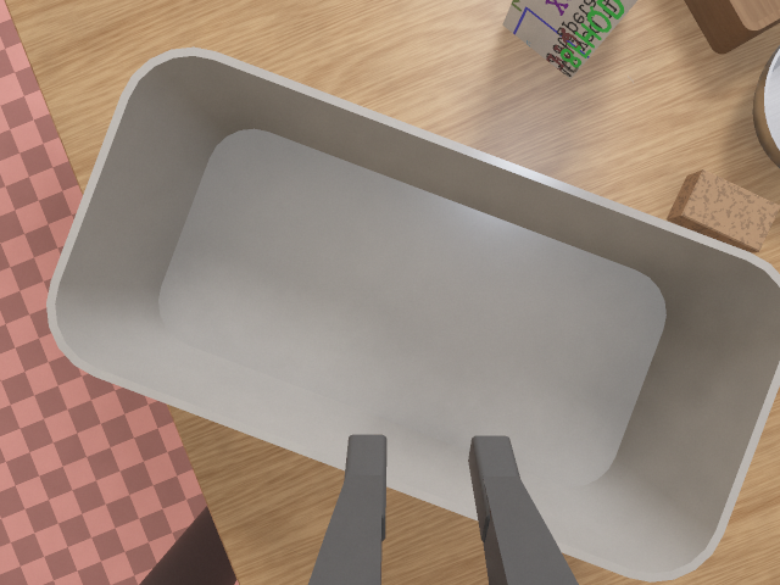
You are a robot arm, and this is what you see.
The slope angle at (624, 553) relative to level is 90 deg.
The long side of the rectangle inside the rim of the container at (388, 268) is 30 centimeters.
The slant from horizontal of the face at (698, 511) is 90 deg.
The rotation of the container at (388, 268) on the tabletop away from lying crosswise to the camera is 21 deg.
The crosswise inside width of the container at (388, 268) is 14 centimeters.
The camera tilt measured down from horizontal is 90 deg.
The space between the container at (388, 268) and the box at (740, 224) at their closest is 3 centimeters.
